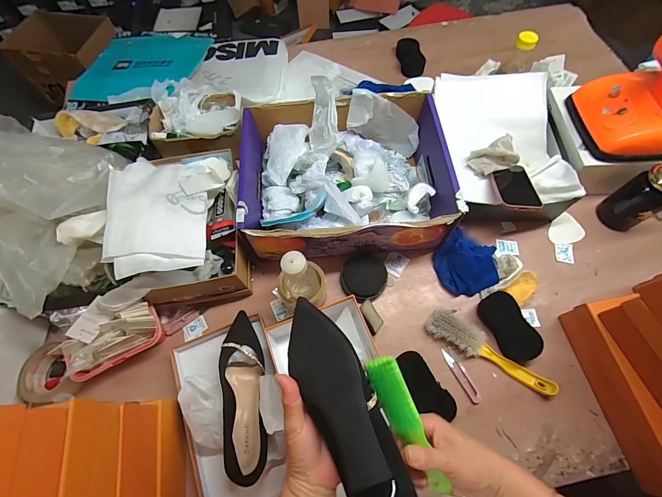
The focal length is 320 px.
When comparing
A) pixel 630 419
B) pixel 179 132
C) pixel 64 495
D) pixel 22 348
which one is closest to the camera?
pixel 64 495

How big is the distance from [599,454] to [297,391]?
1.801 ft

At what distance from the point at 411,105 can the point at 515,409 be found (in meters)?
0.637

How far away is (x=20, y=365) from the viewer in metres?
0.584

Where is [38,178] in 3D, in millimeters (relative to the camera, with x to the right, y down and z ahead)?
(-512, -122, 564)

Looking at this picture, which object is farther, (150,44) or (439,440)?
(150,44)

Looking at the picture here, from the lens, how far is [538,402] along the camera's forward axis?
56.8 cm

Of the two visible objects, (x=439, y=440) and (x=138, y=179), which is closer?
(x=439, y=440)

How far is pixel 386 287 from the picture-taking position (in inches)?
26.22

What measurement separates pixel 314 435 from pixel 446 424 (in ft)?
0.500

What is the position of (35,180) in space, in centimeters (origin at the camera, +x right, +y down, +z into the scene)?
(-51.3, -11.7, 55.9)

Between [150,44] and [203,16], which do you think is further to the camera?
[203,16]

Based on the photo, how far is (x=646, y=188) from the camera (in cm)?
61.1

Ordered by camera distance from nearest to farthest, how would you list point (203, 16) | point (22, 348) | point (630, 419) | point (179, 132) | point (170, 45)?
point (630, 419) → point (22, 348) → point (179, 132) → point (170, 45) → point (203, 16)

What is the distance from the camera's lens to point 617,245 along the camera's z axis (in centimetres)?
68.0

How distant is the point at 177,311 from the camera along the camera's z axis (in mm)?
651

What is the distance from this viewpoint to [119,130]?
776mm

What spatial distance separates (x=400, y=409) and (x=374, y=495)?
78 mm

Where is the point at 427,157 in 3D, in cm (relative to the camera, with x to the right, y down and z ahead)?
(21.0, -19.9, 70.4)

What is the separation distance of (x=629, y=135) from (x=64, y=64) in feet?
6.905

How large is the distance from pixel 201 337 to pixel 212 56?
0.799 m

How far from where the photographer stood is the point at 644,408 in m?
0.483

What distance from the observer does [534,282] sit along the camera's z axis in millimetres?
637
